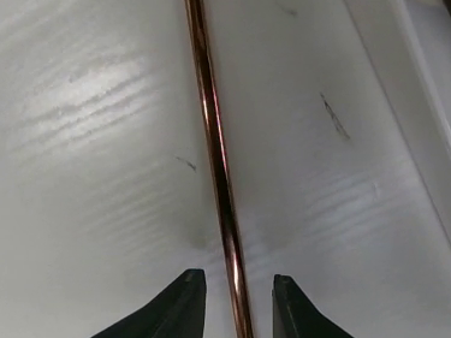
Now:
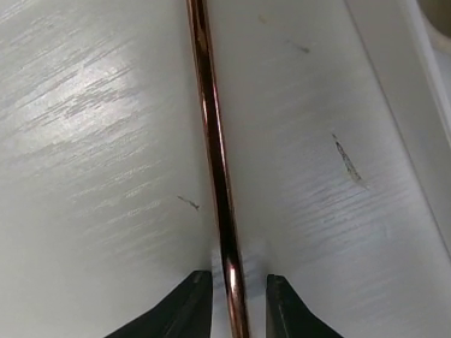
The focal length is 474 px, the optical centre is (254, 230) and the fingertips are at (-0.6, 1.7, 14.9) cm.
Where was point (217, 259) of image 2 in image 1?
[216, 238]
